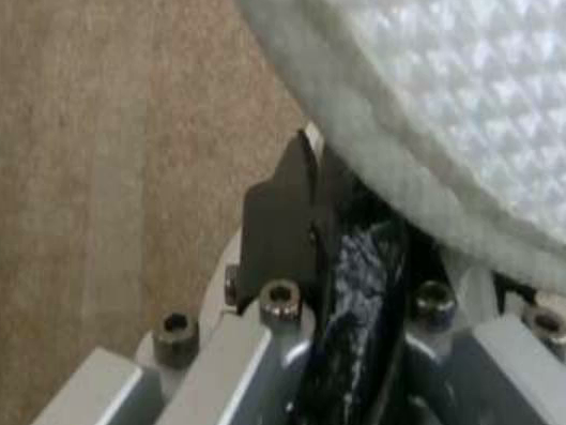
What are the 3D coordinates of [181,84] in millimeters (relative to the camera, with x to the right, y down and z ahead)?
(-108, -102, 550)

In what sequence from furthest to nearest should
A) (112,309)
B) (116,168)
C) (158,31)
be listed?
(158,31) → (116,168) → (112,309)

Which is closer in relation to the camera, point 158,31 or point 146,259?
point 146,259

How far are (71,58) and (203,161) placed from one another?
165 millimetres

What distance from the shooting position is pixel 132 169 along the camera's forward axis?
0.505m

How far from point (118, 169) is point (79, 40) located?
0.129 m

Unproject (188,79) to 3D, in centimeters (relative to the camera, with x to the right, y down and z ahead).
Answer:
(-10.1, -10.7, 55.4)

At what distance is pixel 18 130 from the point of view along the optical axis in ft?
1.637

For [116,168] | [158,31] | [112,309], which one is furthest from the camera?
[158,31]

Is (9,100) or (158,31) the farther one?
(158,31)

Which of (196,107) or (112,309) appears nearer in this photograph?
(112,309)

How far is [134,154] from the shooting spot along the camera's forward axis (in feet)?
1.678

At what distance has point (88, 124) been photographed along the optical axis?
1.686 ft

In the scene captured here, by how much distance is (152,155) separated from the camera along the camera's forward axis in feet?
1.686

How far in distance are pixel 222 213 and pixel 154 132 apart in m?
0.095

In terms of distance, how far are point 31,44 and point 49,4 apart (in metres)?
0.044

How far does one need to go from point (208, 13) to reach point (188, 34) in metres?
0.034

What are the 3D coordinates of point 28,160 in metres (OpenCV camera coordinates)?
(-0.241, -0.037, 0.489)

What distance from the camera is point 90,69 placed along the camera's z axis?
53.6 cm

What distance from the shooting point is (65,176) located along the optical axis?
49.0cm

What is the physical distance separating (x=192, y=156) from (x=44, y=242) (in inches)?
5.84

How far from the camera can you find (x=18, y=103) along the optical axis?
0.508 meters

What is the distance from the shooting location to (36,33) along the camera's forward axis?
541 millimetres
